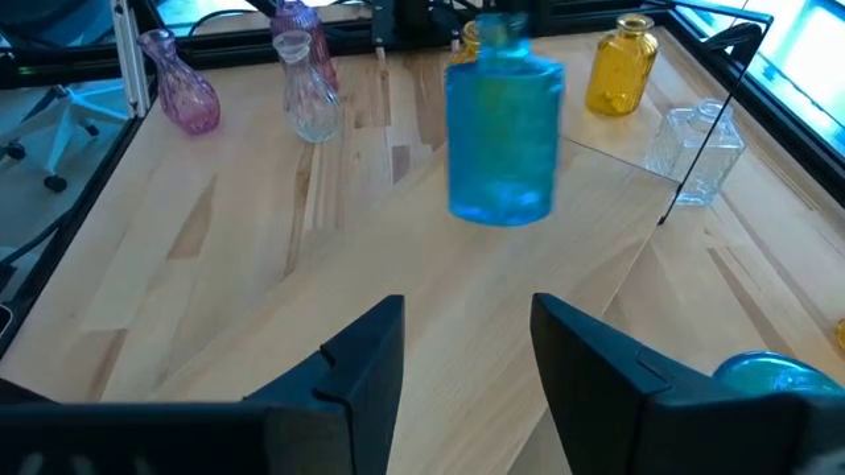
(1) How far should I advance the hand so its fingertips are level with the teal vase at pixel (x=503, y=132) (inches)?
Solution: 5.2 inches.
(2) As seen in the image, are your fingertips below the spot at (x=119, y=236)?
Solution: Yes.
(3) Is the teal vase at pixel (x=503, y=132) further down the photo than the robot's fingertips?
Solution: No.
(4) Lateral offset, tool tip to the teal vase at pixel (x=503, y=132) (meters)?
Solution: Right 0.027 meters.
